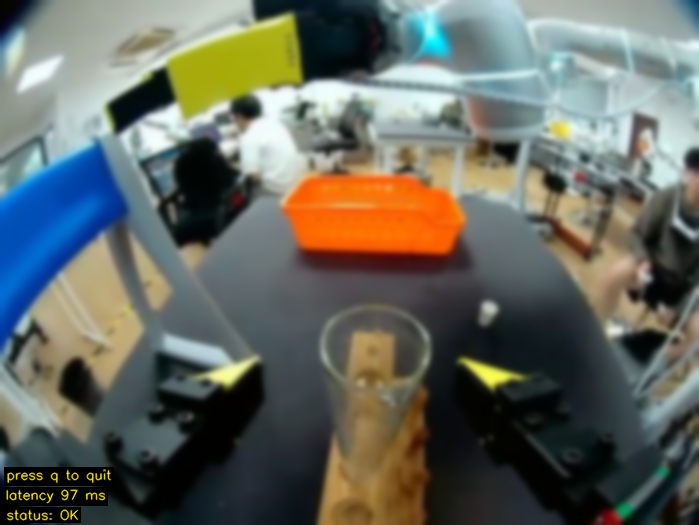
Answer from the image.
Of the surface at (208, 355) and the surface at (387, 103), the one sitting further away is the surface at (387, 103).
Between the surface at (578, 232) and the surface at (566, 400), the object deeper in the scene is the surface at (578, 232).
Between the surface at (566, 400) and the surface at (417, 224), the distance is 0.321 metres.
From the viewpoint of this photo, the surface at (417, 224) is 0.390 metres away.
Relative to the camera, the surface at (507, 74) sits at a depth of 0.174 metres.
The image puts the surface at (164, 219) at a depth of 1.157 metres.
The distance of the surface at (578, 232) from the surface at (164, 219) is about 3.431 metres.
